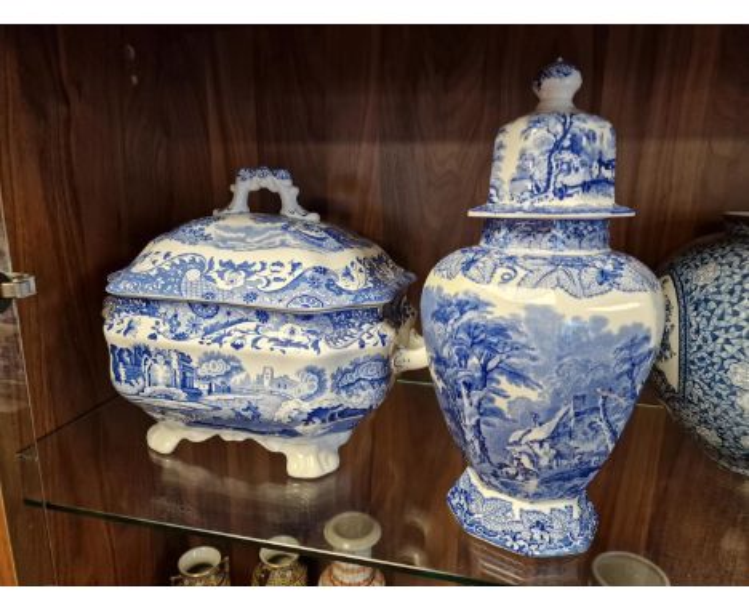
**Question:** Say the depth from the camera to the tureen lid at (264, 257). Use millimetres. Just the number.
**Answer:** 731

